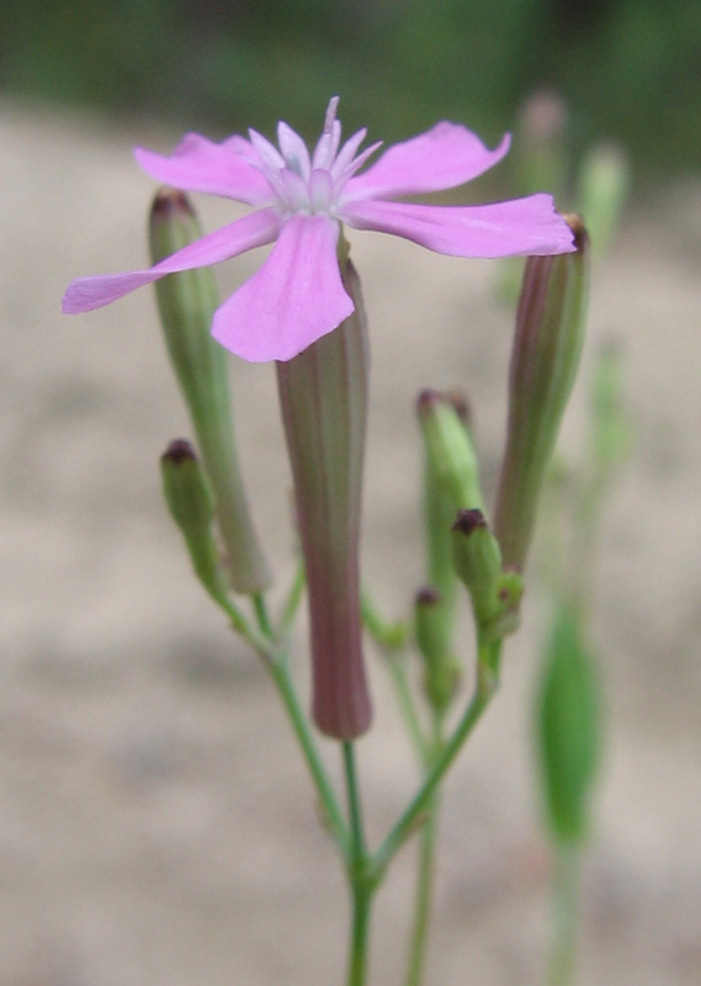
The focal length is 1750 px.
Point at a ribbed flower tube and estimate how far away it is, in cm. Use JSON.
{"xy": [332, 507], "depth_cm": 5.9}
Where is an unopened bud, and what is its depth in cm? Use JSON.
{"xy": [206, 381], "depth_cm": 6.4}
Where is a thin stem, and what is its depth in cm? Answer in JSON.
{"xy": [292, 709], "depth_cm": 6.5}
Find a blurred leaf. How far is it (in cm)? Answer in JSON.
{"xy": [569, 727], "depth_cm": 9.7}
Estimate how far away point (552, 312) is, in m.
0.058
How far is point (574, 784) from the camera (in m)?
0.096
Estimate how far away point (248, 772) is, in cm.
13.4
